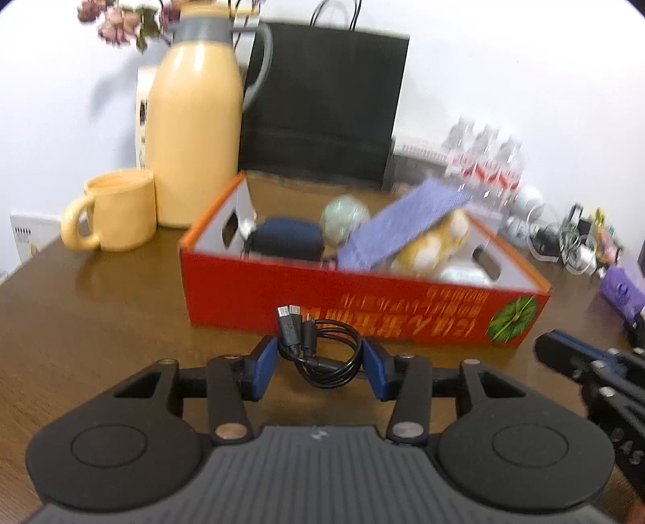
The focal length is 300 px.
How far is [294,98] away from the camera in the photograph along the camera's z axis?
0.427 metres

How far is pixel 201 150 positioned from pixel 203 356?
0.844ft

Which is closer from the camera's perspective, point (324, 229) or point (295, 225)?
point (295, 225)

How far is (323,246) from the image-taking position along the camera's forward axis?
266 mm

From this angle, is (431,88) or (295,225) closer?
(295,225)

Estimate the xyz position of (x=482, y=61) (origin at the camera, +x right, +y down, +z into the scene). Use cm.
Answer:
(33.5, -42.9, 44.3)

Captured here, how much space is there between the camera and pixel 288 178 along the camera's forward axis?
1.598ft

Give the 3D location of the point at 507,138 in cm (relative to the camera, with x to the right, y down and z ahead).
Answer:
(40.9, -28.6, 52.1)

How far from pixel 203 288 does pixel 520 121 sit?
2.269 feet

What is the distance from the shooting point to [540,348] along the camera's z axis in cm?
14.0

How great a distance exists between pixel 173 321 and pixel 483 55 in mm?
699

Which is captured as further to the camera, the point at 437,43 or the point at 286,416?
the point at 437,43

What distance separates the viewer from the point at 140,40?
30.4 centimetres

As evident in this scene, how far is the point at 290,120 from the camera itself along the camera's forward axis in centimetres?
44.4

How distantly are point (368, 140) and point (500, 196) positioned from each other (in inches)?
12.60

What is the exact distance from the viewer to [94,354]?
0.176 metres

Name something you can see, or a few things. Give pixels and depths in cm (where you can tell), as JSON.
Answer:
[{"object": "bag", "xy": [322, 105], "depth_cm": 42.9}, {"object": "plush toy", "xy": [433, 242], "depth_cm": 26.9}, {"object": "coiled cable", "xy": [318, 346]}, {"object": "pouch", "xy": [288, 240], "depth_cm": 25.9}, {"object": "bottles", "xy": [487, 157], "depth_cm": 51.4}, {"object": "cloth", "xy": [403, 221], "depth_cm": 28.2}]

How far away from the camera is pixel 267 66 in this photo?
31.5cm
